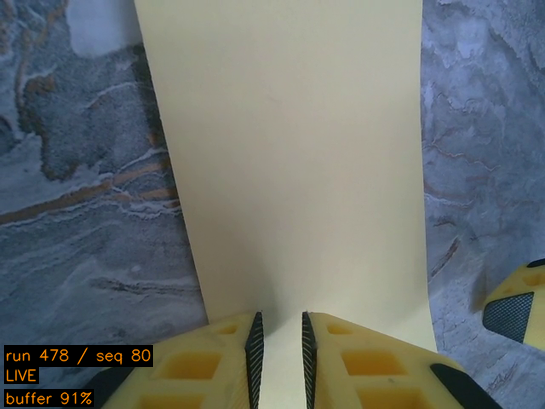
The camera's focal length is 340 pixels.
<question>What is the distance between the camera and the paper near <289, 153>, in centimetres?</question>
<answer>Roughly 9.2 cm</answer>
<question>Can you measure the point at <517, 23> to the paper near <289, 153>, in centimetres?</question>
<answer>Roughly 14.3 cm</answer>
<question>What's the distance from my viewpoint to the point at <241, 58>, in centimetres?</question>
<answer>Roughly 7.9 cm</answer>
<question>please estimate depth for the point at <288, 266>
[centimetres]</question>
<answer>Roughly 9.8 cm</answer>
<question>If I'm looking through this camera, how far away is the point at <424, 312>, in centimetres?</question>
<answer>Roughly 14.7 cm</answer>
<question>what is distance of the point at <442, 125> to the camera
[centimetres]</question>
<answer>Roughly 13.2 cm</answer>
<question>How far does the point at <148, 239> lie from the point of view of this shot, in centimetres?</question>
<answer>Roughly 7.4 cm</answer>
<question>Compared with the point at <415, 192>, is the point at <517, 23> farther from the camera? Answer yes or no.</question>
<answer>Yes</answer>
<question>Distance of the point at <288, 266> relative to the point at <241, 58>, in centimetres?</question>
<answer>Roughly 5.7 cm</answer>
